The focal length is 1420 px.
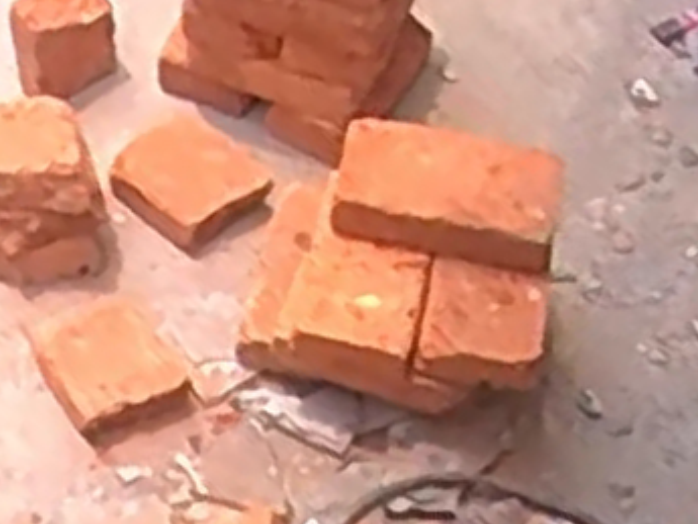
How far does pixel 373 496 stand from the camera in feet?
4.21

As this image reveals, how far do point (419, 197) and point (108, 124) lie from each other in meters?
0.39

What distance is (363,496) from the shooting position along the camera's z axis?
4.213 feet

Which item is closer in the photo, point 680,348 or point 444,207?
point 444,207

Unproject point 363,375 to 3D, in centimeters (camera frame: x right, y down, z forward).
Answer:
(1.1, 9.9, 123.6)

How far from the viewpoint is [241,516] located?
123.2 centimetres

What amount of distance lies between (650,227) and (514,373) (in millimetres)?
358

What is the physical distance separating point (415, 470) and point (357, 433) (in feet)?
0.21

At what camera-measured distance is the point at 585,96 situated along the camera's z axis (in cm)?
159.4

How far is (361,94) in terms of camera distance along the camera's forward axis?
1.44m

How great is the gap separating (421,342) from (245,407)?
0.647ft

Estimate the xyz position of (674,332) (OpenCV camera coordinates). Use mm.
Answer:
(315, 71, 1426)

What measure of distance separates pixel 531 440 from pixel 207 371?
1.022 feet

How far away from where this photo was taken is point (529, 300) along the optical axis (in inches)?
49.27

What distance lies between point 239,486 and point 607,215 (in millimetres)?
500

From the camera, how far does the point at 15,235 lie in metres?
1.32

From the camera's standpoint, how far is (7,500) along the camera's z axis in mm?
1249

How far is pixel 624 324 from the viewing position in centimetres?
143.9

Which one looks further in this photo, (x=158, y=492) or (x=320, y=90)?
(x=320, y=90)

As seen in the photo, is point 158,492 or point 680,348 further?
point 680,348

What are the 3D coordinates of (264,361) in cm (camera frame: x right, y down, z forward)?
(-8.1, 9.4, 133.8)
